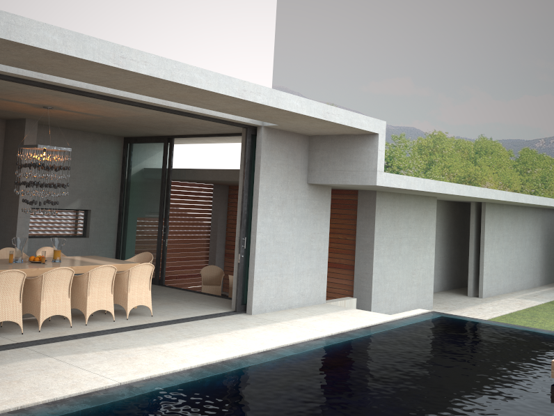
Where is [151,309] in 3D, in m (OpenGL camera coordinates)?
(-2.00, -1.61, -9.87)

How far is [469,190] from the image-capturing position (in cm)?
1438

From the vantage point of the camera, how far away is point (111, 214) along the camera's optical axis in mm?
14104

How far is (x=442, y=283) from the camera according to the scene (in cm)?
2082

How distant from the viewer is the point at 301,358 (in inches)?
315

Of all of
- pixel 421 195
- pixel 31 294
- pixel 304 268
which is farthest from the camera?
pixel 421 195

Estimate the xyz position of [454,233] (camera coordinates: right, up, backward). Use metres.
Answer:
(6.07, -0.86, -21.42)

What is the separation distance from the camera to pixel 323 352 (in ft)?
27.5

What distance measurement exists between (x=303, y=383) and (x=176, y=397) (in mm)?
1477

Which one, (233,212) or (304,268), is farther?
(233,212)

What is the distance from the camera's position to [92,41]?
20.1 feet

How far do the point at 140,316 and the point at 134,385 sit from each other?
3481mm

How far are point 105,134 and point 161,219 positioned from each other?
2.39 metres

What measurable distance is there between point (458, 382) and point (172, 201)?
10281mm

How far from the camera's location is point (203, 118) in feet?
32.3

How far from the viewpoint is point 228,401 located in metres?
6.11

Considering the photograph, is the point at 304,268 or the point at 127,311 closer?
the point at 127,311

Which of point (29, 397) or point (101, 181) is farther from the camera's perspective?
point (101, 181)

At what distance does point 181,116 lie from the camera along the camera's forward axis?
997 centimetres

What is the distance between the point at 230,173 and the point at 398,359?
605cm

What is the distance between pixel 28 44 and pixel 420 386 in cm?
547

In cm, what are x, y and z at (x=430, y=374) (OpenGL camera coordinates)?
(184, -199, -762)

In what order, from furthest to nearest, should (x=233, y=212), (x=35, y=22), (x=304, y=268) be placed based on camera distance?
(x=233, y=212)
(x=304, y=268)
(x=35, y=22)
